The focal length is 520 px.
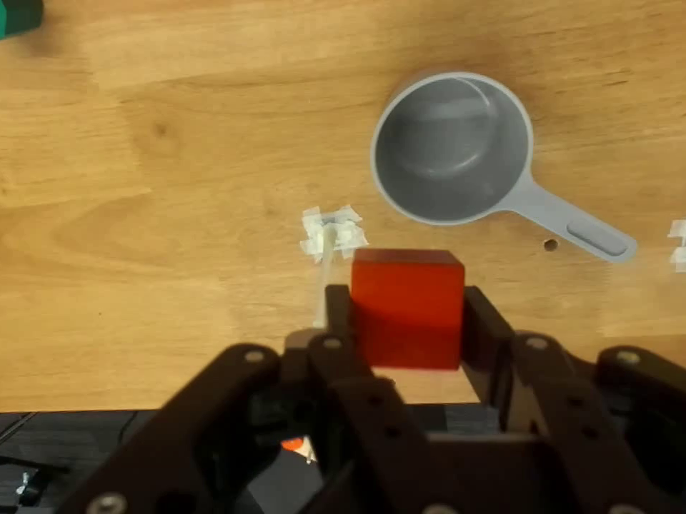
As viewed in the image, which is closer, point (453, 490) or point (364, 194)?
point (453, 490)

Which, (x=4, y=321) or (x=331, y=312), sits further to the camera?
(x=4, y=321)

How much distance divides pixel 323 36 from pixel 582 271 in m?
0.245

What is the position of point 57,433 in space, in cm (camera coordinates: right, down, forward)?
(-92.2, 57.2, 163.1)

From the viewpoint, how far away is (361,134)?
0.350 meters

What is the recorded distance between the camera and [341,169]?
363 mm

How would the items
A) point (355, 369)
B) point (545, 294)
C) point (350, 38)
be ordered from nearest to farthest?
point (355, 369), point (350, 38), point (545, 294)

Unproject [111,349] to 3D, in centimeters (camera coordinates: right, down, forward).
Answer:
(-20.9, 8.4, 46.0)

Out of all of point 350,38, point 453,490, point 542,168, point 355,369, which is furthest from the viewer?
point 542,168

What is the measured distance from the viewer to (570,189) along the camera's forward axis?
1.186 ft

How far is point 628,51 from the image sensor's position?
31.7 cm

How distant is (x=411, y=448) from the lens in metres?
0.084

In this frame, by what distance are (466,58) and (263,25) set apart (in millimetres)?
125

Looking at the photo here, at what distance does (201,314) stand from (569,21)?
1.090 feet

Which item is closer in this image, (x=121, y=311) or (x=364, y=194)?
(x=364, y=194)

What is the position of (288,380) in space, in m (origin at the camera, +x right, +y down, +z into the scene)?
(-0.013, 0.028, 0.118)

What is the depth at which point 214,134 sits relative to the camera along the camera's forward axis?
0.355 m

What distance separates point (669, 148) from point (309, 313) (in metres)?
0.270

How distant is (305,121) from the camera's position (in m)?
0.347

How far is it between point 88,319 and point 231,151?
0.692ft

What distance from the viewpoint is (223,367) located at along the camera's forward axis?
11.3 cm

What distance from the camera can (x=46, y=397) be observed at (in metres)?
0.496

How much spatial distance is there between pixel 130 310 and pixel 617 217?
38.0 cm
